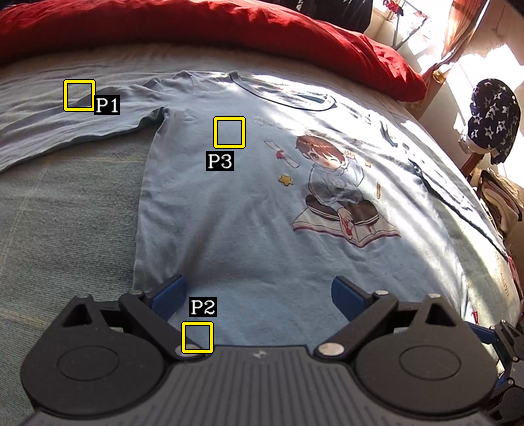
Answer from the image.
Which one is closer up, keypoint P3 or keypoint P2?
keypoint P2

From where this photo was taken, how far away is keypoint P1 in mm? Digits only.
243

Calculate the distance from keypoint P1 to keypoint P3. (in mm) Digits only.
242

